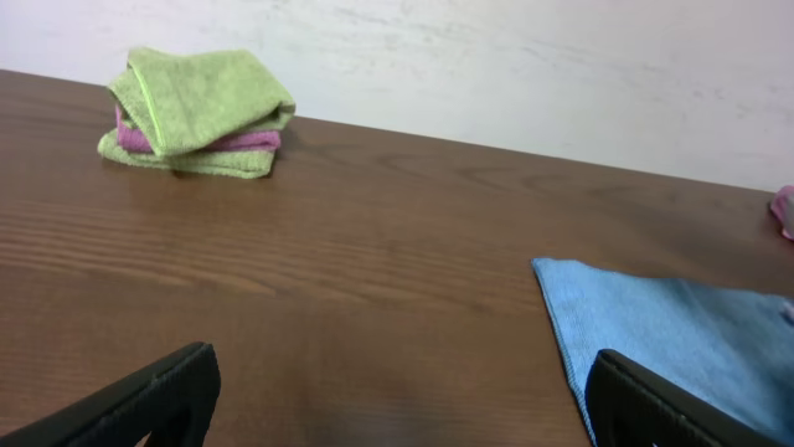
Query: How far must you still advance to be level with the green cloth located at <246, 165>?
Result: ~34.4cm
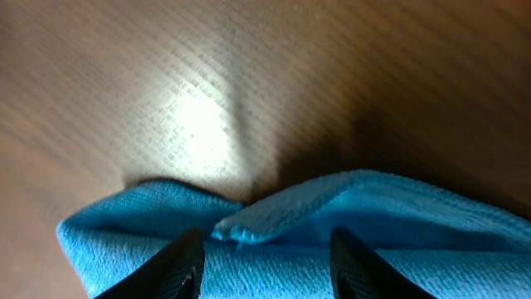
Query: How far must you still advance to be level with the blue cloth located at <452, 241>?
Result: ~1.3cm
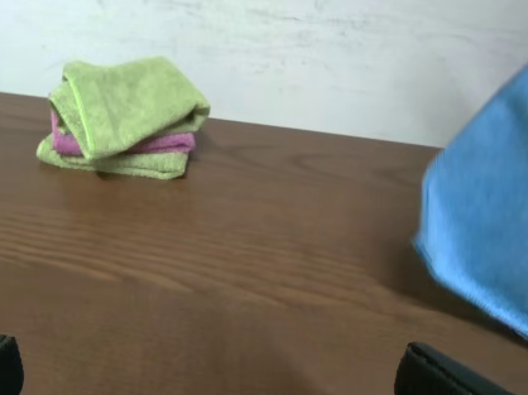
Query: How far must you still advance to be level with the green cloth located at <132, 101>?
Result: ~38.6cm
